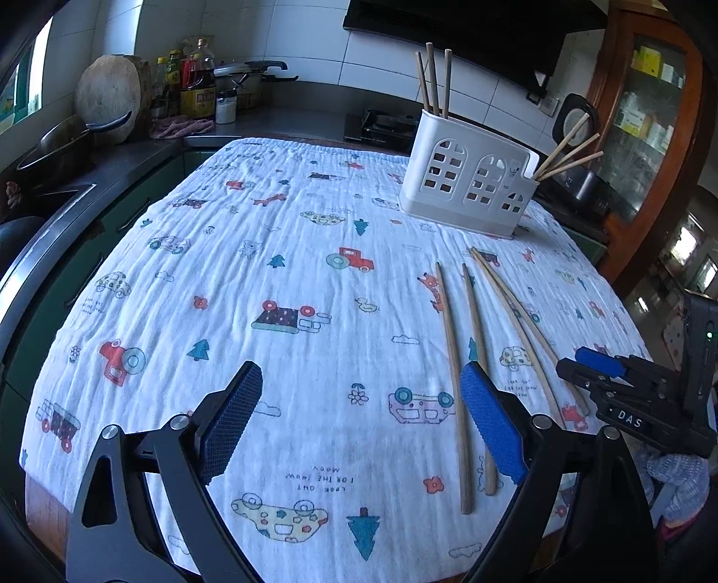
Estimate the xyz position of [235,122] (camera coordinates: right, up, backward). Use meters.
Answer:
(-0.385, 0.506, -0.661)

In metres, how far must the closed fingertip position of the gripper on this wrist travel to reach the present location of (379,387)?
0.060

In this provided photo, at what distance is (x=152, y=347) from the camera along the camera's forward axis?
15.4 centimetres

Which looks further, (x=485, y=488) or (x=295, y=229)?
(x=295, y=229)

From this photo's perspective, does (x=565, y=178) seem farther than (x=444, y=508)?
Yes

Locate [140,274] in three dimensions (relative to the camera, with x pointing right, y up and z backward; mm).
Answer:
(-203, 14, -192)

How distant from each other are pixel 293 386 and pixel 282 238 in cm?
16.1

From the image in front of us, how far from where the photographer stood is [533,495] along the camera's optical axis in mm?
42

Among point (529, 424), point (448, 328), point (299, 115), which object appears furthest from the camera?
point (299, 115)

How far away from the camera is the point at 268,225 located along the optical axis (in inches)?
11.22

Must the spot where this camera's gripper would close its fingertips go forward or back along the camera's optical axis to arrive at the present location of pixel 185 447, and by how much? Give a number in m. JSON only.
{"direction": "back", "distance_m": 0.073}

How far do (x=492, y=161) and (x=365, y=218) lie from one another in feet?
0.605

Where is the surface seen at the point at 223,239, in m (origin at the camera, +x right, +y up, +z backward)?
(-0.140, 0.051, -0.251)

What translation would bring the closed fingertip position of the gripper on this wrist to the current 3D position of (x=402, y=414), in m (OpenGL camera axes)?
(0.027, -0.048, -0.039)

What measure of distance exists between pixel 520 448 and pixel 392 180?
458mm

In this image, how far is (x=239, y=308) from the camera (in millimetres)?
200

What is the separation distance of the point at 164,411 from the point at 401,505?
154 millimetres

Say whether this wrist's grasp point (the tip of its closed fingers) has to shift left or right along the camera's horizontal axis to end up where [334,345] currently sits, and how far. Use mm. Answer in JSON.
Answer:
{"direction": "left", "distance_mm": 20}

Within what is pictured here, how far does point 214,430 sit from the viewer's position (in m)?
0.066

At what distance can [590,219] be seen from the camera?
840mm

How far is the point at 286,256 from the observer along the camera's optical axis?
255 millimetres

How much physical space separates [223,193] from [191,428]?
0.337m

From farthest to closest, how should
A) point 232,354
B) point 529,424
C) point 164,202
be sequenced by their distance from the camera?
point 164,202
point 232,354
point 529,424

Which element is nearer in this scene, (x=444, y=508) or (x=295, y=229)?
(x=444, y=508)

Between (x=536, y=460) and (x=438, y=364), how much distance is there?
150 millimetres

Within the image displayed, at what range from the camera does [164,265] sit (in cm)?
20.7

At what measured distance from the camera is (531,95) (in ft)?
2.838
